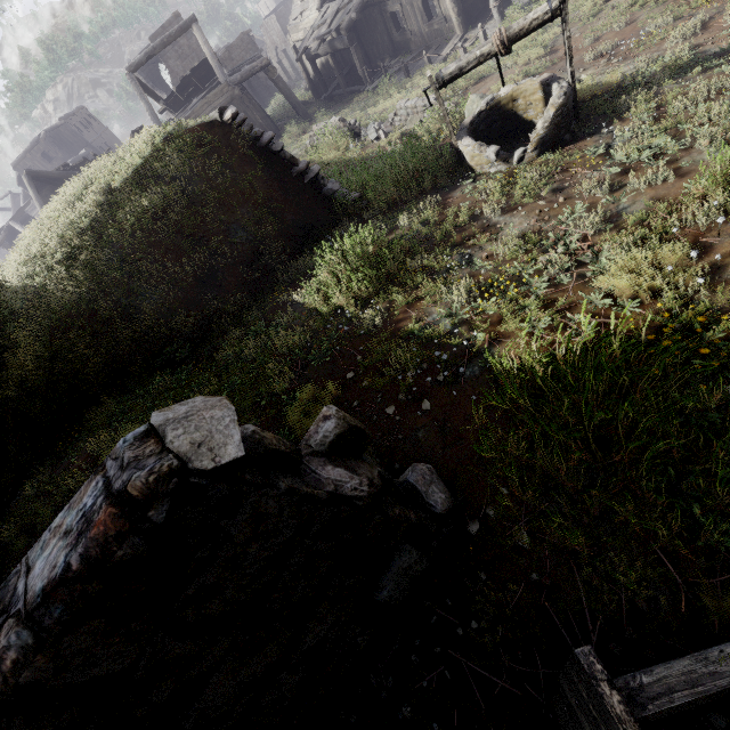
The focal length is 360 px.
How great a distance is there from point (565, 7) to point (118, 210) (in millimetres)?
8005

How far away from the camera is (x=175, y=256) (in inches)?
262

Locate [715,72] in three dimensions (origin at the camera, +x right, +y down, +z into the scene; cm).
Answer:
(559, -467, 582)

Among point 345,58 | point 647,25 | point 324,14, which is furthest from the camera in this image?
point 345,58

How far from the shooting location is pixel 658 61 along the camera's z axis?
695cm

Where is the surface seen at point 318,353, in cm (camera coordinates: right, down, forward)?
(-64, -16, 503)

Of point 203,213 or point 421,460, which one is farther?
point 203,213

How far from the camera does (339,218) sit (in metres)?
7.94

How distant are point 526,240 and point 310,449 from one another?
174 inches

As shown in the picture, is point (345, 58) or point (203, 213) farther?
point (345, 58)

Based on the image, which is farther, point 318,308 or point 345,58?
point 345,58

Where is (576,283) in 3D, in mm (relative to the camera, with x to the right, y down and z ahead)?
(2366, -912, 4082)

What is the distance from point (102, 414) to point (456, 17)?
68.0ft

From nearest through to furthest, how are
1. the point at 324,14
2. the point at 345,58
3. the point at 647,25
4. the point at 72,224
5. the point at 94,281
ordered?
1. the point at 94,281
2. the point at 72,224
3. the point at 647,25
4. the point at 324,14
5. the point at 345,58

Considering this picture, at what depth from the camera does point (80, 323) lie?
6168 millimetres

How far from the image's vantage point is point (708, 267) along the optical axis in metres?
3.29

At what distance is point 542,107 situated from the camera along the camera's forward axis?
7.07 meters

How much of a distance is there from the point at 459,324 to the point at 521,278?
1.01m

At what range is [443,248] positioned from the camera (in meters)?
5.70

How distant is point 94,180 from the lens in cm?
709

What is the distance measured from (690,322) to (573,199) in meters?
3.03

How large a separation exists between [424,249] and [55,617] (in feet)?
19.2

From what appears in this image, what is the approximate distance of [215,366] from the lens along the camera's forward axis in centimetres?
597
